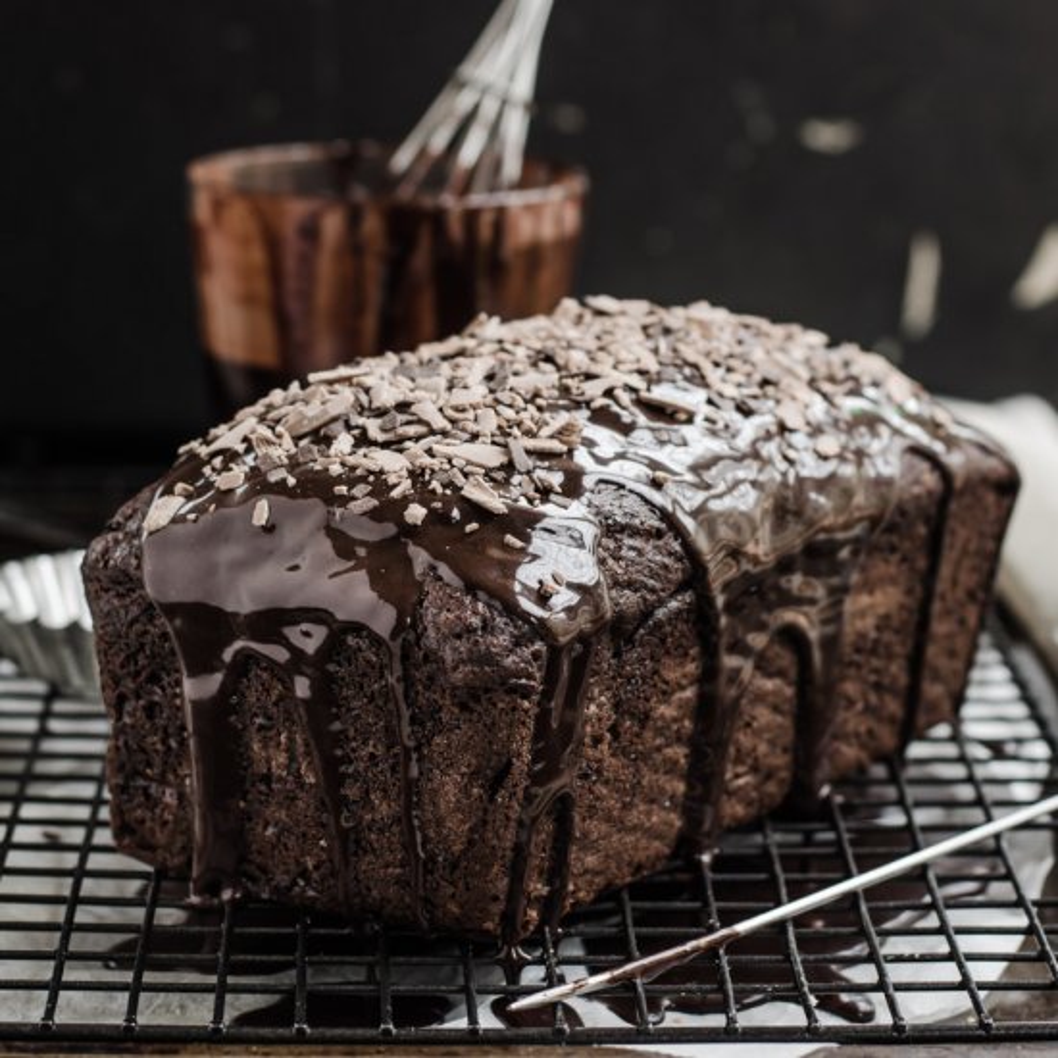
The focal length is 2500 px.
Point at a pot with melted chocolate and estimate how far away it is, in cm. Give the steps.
Position in the image: (362, 258)
Opposite edges: (197, 277), (578, 231)
Apparent span = sqrt((578 - 197)^2 + (277 - 231)^2) = 384 px
Physical span: about 10.5 cm
Distance from the camera = focal length * physical span / apparent span = 2500 * 10.5 / 384 = 68.4 cm
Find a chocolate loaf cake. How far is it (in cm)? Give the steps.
Position in the image: (531, 614)
Opposite edges: (116, 722), (1016, 483)
Apparent span = sqrt((1016 - 116)^2 + (722 - 483)^2) = 931 px
Physical span: about 19.9 cm
Distance from the camera = focal length * physical span / apparent span = 2500 * 19.9 / 931 = 53.4 cm
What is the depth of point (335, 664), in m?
0.511
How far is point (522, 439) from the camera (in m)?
0.531
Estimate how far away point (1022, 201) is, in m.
0.863
